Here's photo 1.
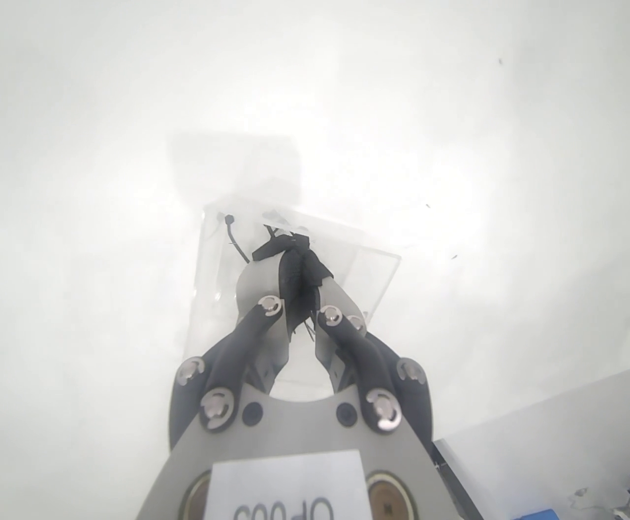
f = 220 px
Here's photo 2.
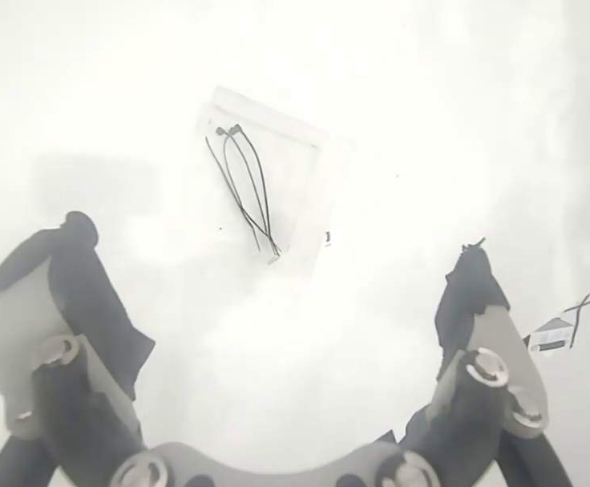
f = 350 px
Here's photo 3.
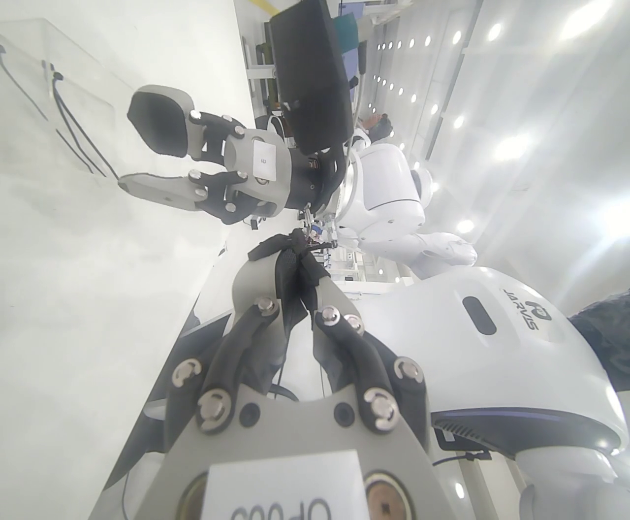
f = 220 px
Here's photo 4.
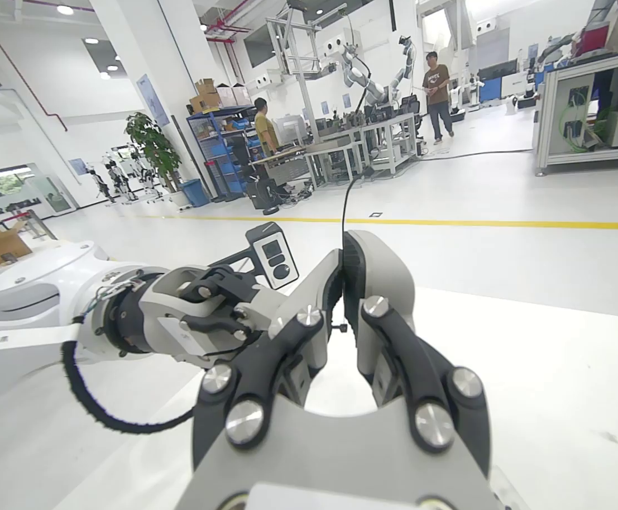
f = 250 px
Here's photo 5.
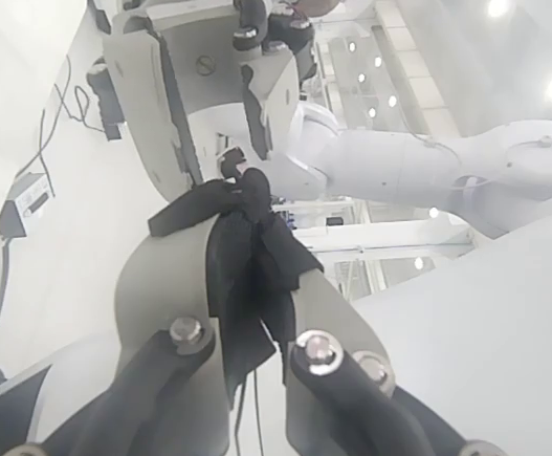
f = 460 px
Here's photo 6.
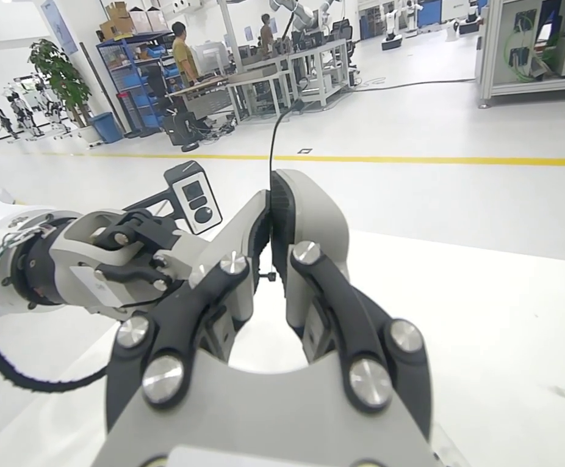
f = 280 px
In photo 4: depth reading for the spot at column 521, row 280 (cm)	123
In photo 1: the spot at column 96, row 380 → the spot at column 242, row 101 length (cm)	22
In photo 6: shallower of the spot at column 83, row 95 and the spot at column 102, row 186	spot at column 102, row 186
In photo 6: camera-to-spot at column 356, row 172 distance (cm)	206
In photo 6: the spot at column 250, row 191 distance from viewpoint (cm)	218
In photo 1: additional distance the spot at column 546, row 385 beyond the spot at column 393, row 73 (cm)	12
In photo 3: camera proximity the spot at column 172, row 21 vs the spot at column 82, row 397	spot at column 82, row 397
